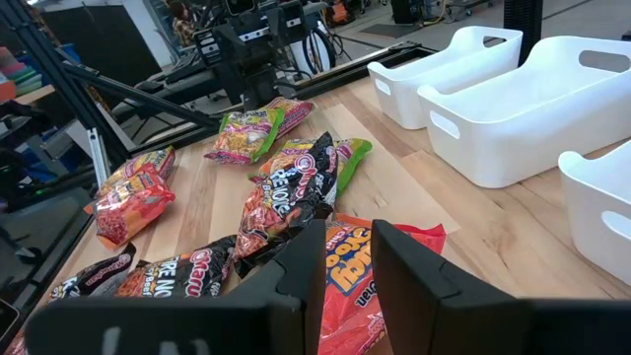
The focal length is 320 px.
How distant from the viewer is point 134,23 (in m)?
3.507

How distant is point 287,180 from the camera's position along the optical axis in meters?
0.351

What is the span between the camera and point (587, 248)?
0.228m

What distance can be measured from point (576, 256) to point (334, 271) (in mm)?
180

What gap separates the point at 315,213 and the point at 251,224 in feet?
0.212

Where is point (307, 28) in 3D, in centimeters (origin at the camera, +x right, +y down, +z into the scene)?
(-2.0, -26.1, 54.8)

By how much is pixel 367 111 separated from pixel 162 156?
402 mm

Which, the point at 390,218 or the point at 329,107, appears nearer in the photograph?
the point at 390,218

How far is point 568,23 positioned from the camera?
250.3 centimetres

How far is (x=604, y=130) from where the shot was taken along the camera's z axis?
0.318 m

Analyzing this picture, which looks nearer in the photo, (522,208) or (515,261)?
(515,261)

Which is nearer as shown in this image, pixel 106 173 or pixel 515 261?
pixel 515 261

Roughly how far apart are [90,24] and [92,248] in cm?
377.6

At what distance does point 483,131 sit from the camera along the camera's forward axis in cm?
29.4

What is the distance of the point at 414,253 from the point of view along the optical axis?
0.256 feet

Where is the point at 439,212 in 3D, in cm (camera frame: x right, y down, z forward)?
(11.9, 3.2, 31.5)

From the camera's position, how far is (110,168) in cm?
69.9
